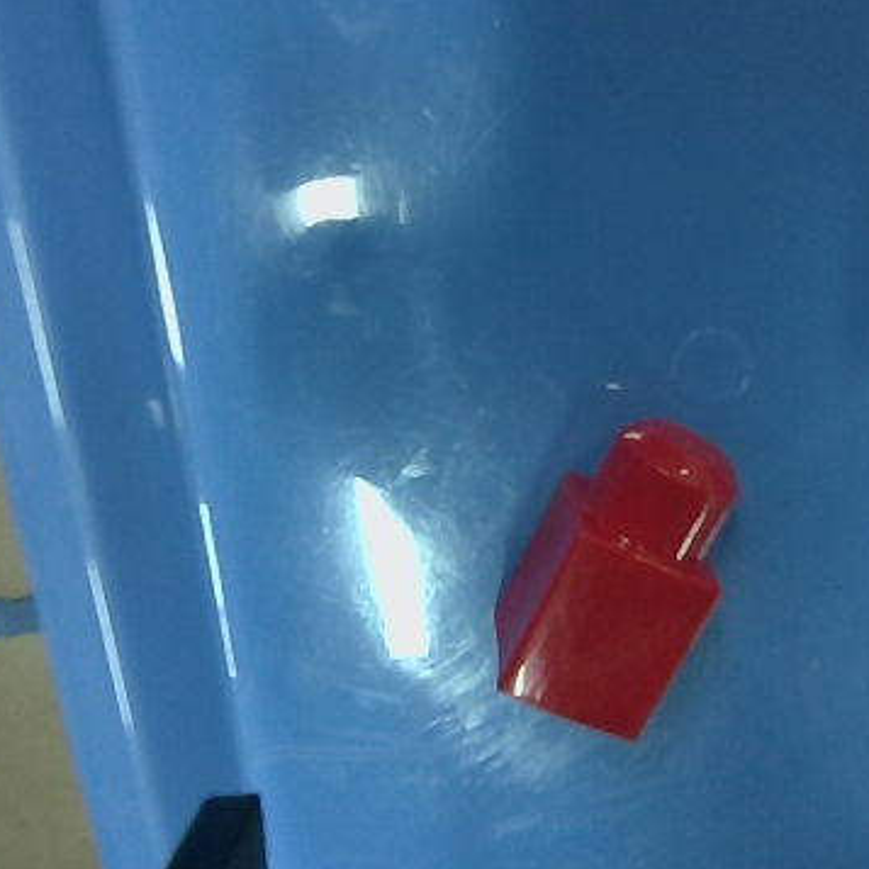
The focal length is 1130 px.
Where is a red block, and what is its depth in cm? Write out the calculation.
Position in the image: (604, 609)
Edge pixels: (548, 709), (698, 436)
Size in the image = √((698 − 548)² + (709 − 436)²) = 311 px
Actual size ≈ 6.1 cm
Depth = focal length × actual size / size in the image = 1130 × 6.1 / 311 = 22.2 cm
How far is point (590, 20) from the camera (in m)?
0.204
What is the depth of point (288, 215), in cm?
21.4
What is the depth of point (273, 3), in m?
0.201
